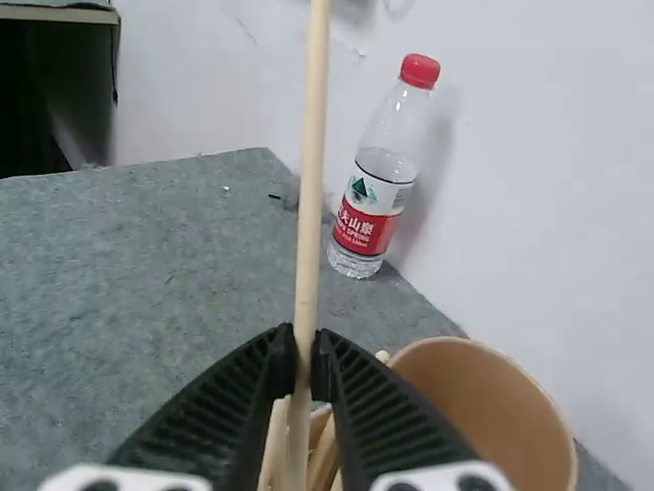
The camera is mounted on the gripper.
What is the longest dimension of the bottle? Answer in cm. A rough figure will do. 22
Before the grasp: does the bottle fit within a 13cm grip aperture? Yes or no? yes
